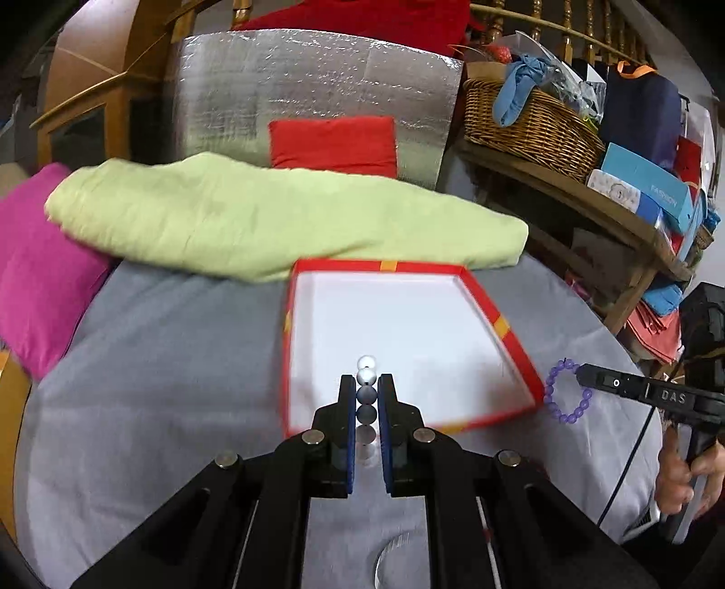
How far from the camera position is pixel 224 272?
1.137 feet

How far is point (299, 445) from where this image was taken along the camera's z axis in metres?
0.076

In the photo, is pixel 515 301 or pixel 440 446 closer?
pixel 440 446

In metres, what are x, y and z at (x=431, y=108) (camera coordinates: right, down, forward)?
(0.241, -0.703, 0.754)

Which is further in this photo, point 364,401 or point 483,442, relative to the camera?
point 483,442

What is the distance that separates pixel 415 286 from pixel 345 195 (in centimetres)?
19.5

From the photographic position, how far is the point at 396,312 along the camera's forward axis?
1.155ft

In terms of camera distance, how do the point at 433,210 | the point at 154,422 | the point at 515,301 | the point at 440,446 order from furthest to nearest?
the point at 433,210 → the point at 515,301 → the point at 154,422 → the point at 440,446

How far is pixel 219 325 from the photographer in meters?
0.297

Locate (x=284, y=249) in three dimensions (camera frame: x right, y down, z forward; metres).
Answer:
(-0.105, -0.083, 0.361)

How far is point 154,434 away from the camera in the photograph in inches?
7.04

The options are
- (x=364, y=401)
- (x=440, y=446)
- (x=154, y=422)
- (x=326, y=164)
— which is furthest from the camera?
(x=326, y=164)

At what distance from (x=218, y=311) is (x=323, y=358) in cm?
15.2

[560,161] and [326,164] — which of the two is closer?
[560,161]

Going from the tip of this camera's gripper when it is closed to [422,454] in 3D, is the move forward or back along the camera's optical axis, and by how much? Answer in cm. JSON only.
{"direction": "back", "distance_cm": 5.8}

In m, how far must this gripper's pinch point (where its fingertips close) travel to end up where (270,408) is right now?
0.141

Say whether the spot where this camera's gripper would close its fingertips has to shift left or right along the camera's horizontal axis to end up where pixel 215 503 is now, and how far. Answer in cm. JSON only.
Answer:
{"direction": "left", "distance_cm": 3.6}

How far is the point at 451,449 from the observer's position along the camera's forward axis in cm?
7.0

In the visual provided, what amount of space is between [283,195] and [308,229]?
0.320ft

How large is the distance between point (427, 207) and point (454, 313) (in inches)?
9.17

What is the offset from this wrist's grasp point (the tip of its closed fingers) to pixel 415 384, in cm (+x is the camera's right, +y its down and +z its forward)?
(5.4, 3.9, 13.7)

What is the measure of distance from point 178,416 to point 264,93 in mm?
901

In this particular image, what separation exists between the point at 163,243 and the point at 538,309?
600mm

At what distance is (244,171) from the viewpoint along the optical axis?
0.496m

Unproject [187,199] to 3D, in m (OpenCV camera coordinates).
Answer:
(-0.248, -0.159, 0.315)

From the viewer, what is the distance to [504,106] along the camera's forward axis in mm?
467

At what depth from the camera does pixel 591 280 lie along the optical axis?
2.076ft
